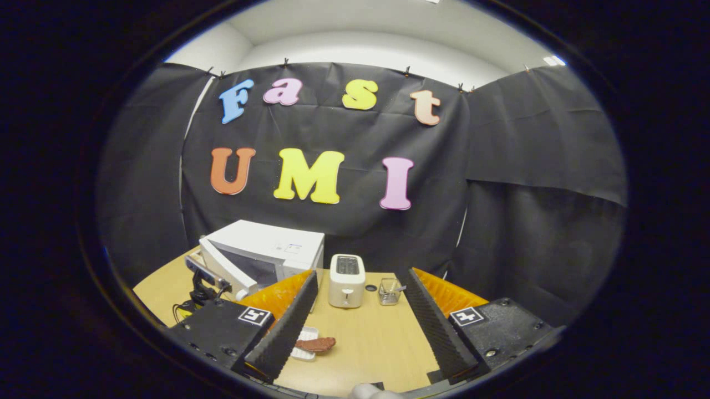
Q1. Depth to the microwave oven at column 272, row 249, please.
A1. 0.483 m

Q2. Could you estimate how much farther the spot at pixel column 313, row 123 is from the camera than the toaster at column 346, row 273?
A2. 0.316 m

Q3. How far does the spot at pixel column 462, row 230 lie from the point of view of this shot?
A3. 0.939 m

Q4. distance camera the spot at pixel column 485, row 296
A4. 0.611 m

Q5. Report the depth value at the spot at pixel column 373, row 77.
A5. 0.830 m

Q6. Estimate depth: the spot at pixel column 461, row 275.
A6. 0.838 m

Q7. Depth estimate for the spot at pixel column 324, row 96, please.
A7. 0.831 m

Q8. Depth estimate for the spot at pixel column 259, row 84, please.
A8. 0.717 m

